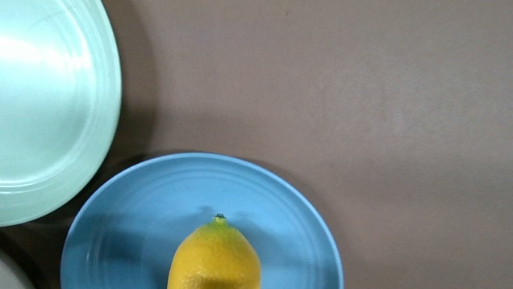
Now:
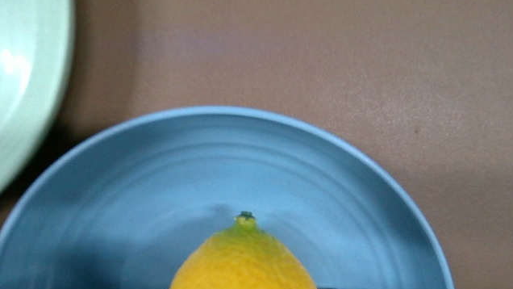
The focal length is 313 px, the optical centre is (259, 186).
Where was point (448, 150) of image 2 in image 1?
[352, 177]
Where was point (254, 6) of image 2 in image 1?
[232, 81]
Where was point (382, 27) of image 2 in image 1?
[313, 98]
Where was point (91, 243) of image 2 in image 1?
[124, 226]
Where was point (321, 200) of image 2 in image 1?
[268, 206]
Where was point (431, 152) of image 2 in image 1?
[341, 178]
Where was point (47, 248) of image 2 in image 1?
[98, 228]
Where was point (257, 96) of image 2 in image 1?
[232, 138]
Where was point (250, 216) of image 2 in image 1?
[222, 217]
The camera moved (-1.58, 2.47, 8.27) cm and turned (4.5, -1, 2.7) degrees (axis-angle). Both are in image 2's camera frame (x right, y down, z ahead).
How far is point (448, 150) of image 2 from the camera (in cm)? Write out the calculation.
Same point in image 1: (352, 177)
Lens distortion: small
Without the rotation = (352, 177) rotated by (-4.5, 1, -2.7) degrees = (358, 197)
Shift in x = 358 - 448 = -90 px
Pixels from centre = 358 - 259 = 99 px
Depth = (focal length * move right - pixels from centre * move ahead) / shift = (313 * (-1.58) - 99 * 8.27) / (-90) = (-494.54 - 818.73) / (-90) = -1313.27 / (-90) = 14.6 cm
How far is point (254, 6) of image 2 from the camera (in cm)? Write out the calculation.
Same point in image 1: (232, 81)
Lens distortion: small
Without the rotation = (232, 81) rotated by (-4.5, 1, -2.7) degrees = (234, 109)
Shift in y = 109 - 6 = 103 px
Pixels from centre = 109 - 186 = -77 px
Depth = (focal length * move down - pixels from centre * move ahead) / shift = (313 * 2.47 - (-77) * 8.27) / 103 = (773.11 - (-636.79)) / 103 = 1409.9 / 103 = 13.7 cm
